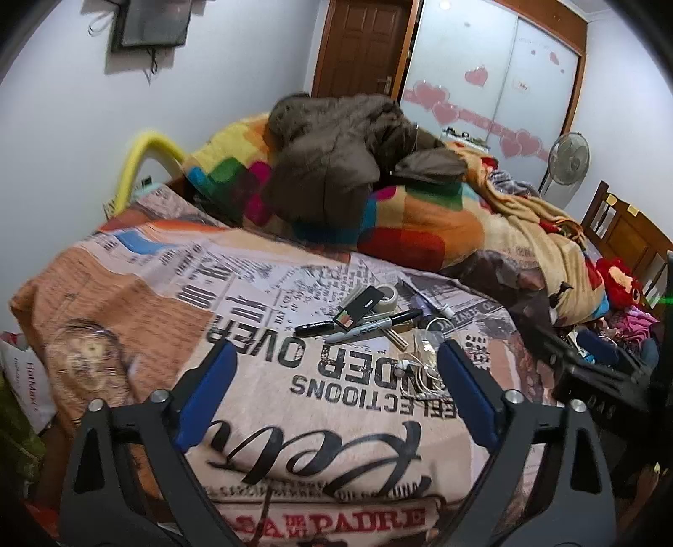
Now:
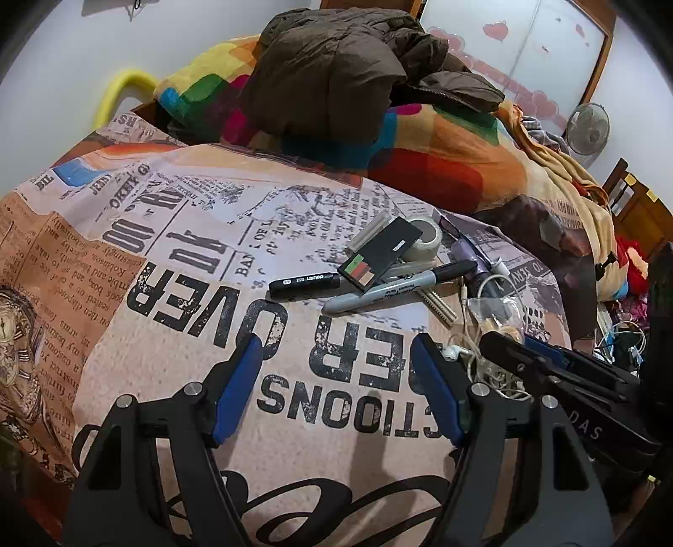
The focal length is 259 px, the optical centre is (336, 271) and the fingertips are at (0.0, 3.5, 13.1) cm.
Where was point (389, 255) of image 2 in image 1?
[362, 309]
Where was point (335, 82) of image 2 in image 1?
[328, 190]
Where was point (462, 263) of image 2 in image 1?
[413, 311]
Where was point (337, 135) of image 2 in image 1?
[332, 225]
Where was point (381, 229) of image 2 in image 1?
[359, 294]
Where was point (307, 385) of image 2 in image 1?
[316, 380]
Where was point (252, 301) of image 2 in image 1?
[285, 338]
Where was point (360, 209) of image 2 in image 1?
[348, 280]
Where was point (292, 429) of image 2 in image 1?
[309, 403]
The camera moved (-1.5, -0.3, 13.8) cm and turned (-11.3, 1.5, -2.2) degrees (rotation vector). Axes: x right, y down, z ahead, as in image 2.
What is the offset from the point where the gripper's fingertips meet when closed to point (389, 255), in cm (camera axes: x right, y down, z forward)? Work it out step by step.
Match in image 1: (362, 309)
Lens distortion: small
Without the rotation = (362, 309) rotated by (11.3, -1.5, 2.2) degrees = (354, 258)
Disparity in x = 354 − 389 = -35 px
Pixels from centre = 354 − 336 = 18 px
Depth = (focal length × move right − pixels from centre × move ahead) / disparity = (259 × (-1.5) − 18 × 13.8) / (-35) = (-388.5 − 248.4) / (-35) = -636.9 / (-35) = 18.2 cm
Right of the camera = (x − centre x) × depth / focal length = (389 − 336) × 18.2 / 259 = 3.7 cm
Down from the camera = (y − centre y) × depth / focal length = (255 − 271) × 18.2 / 259 = -1.1 cm
From the fingertips = (right, down, depth) − fingertips = (3.7, -1.1, 18.2) − (0.0, 3.5, 13.1) = (3.7, -4.6, 5.1) cm
If I closed now, would that point be between the fingertips? no
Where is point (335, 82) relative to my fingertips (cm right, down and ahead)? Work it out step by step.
Match in image 1: (328, 190)
Lens distortion: too large to triangulate
Depth by eye ≈ 21.7 cm
Right of the camera ≈ -0.2 cm
Down from the camera ≈ -19.6 cm
From the fingertips = (right, down, depth) − fingertips = (-0.2, -19.6, 21.7) − (0.0, 3.5, 13.1) = (-0.2, -23.1, 8.6) cm
If I closed now, would that point be between the fingertips? no
